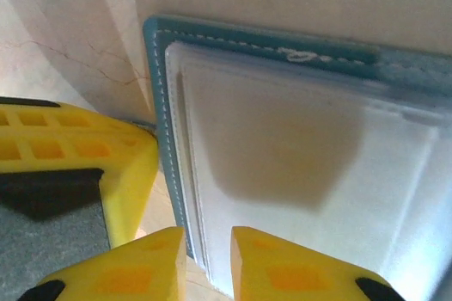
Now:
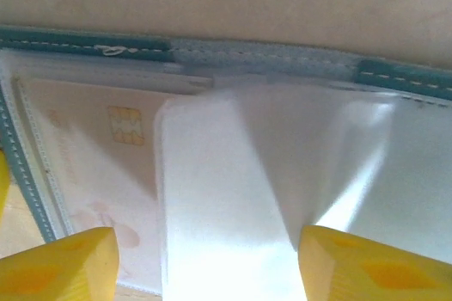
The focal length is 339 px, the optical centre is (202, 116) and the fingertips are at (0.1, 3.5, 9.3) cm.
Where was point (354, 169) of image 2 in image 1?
out of view
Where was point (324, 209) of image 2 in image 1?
out of view
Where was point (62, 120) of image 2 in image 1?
[220, 122]
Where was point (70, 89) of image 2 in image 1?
[240, 94]
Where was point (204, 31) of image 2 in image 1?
[431, 42]
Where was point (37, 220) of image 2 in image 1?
[175, 211]
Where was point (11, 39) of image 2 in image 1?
[186, 32]
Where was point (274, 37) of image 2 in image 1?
out of view
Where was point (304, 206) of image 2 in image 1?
out of view
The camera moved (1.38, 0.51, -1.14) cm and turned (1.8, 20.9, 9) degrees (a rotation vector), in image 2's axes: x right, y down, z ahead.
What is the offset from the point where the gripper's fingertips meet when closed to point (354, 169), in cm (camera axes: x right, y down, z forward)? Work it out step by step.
Match in image 1: out of view, so can't triangulate
Estimated depth ≈ 8.7 cm
Right of the camera = (x - centre x) · depth / focal length = (354 - 202) · 8.7 / 339 = 3.9 cm
Down from the camera = (y - centre y) · depth / focal length = (169 - 116) · 8.7 / 339 = 1.4 cm
Offset = (right, down, depth) - fingertips = (3.9, 1.4, 8.7) - (0.1, 3.5, 9.3) = (3.8, -2.1, -0.6) cm
Between the fingers? no
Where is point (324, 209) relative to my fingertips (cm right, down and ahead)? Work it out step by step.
Match in image 1: out of view, so can't triangulate
Estimated depth ≈ 9.3 cm
Right of the camera = (x - centre x) · depth / focal length = (324 - 202) · 9.3 / 339 = 3.3 cm
Down from the camera = (y - centre y) · depth / focal length = (209 - 116) · 9.3 / 339 = 2.6 cm
Offset = (right, down, depth) - fingertips = (3.3, 2.6, 9.3) - (0.1, 3.5, 9.3) = (3.2, -0.9, 0.0) cm
Between the fingers? maybe
